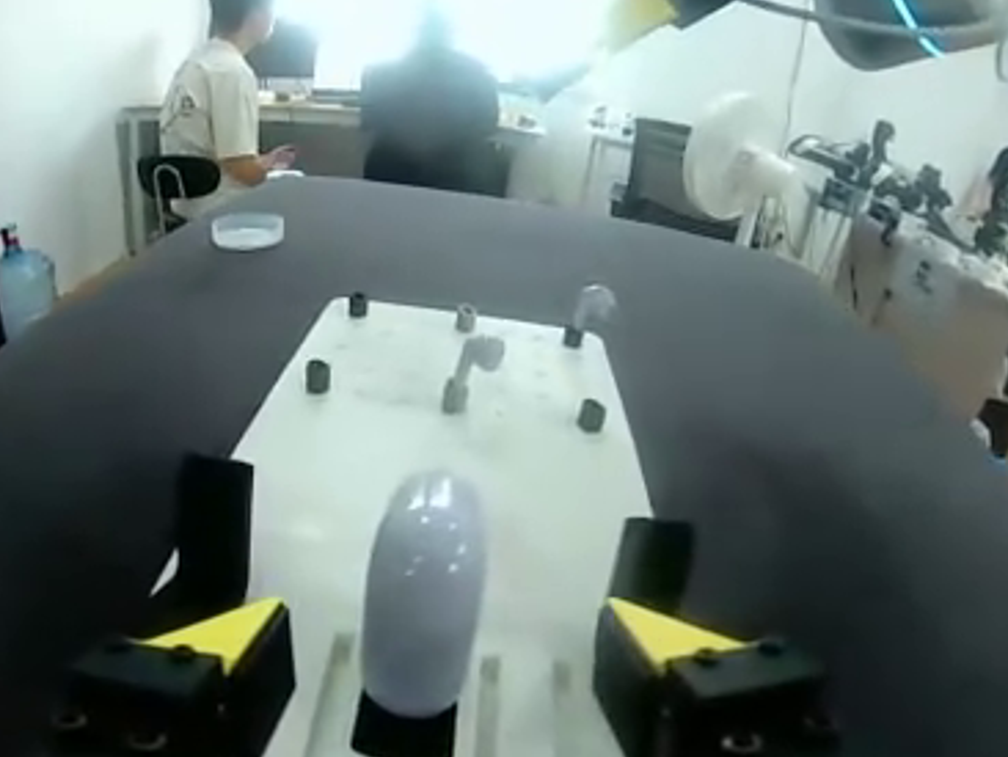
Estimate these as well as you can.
<question>Compute the depth of the pale lavender oval earbud case @ (422,593) in camera coordinates. I need it in centimetres.</question>
<answer>about 10 cm</answer>
<question>Does the pale lavender oval earbud case @ (422,593) measure less than 1 cm from side to side? Reply YES or NO.</question>
<answer>NO</answer>
